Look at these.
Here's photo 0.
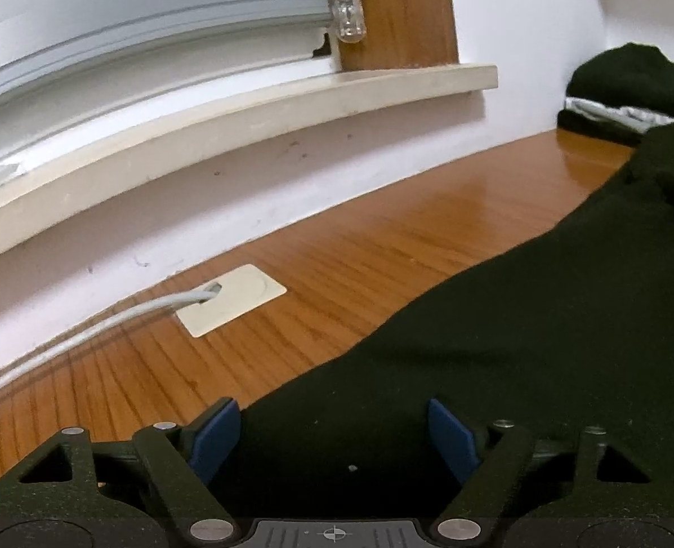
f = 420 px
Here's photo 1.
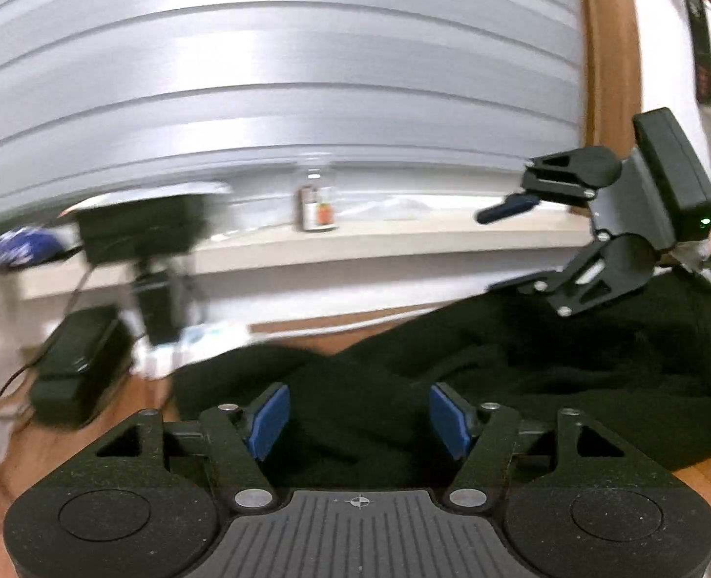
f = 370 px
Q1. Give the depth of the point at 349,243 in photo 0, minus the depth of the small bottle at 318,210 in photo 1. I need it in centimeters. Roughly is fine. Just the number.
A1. -7

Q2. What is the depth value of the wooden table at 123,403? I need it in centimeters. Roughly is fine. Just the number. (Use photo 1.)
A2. 28

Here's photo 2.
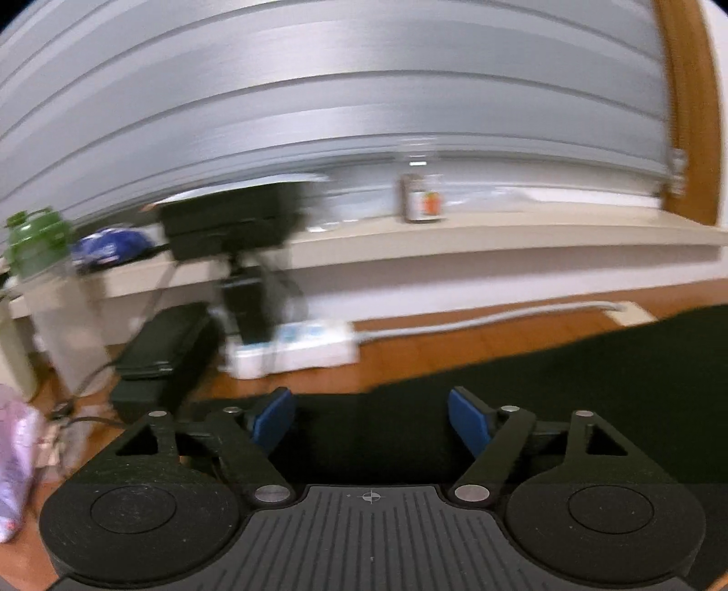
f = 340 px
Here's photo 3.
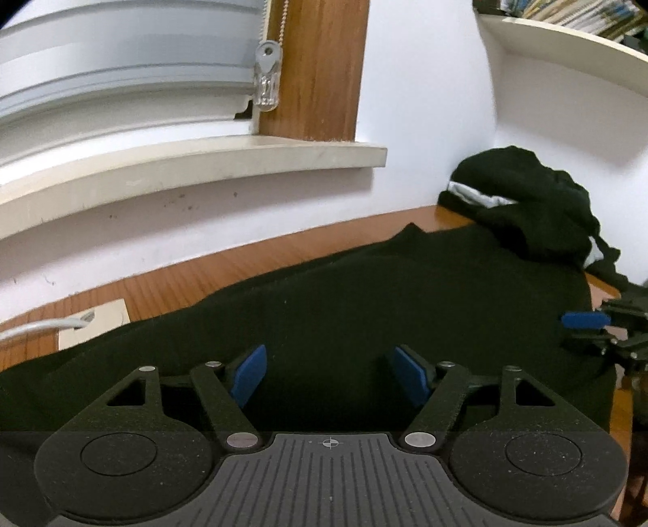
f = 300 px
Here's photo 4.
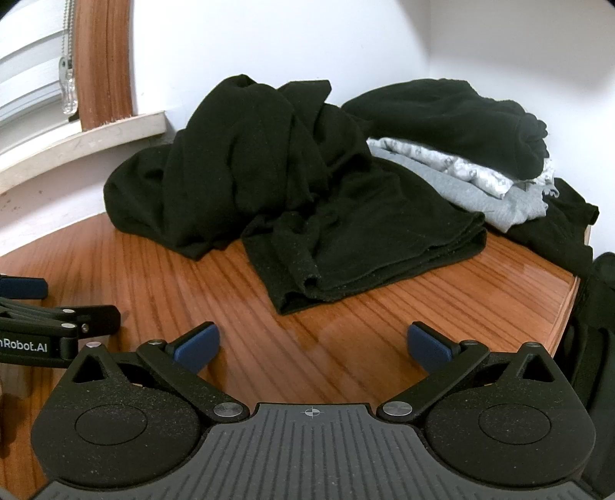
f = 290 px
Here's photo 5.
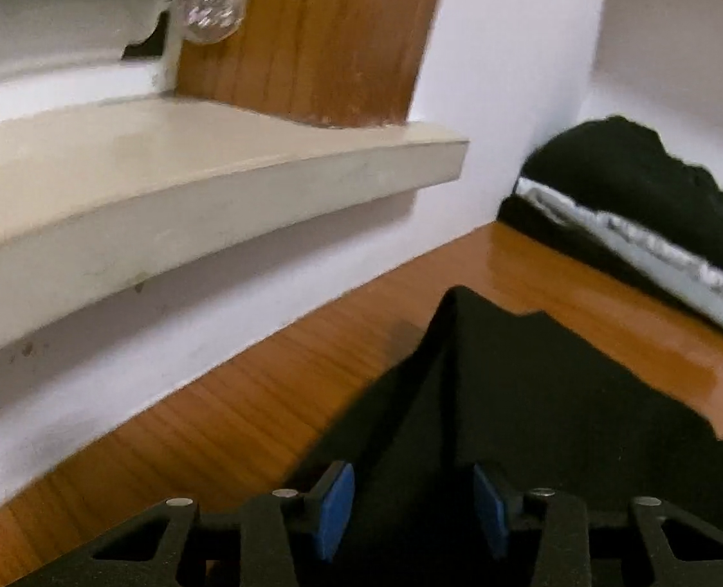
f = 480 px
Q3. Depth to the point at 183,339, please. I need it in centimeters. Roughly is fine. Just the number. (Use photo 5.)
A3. 20

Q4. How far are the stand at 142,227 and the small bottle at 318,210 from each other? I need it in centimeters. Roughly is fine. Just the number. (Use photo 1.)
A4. 18

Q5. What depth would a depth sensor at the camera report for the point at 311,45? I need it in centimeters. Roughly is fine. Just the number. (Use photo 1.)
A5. 39

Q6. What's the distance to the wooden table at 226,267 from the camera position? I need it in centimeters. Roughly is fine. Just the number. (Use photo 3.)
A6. 28

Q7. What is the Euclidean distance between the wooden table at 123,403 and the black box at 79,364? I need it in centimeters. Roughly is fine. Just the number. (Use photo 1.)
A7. 6

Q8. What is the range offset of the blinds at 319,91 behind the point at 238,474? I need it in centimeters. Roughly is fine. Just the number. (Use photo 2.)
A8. 27

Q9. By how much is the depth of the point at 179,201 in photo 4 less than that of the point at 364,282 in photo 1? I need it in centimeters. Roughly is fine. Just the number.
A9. 24

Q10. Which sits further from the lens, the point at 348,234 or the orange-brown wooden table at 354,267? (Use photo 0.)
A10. point at 348,234

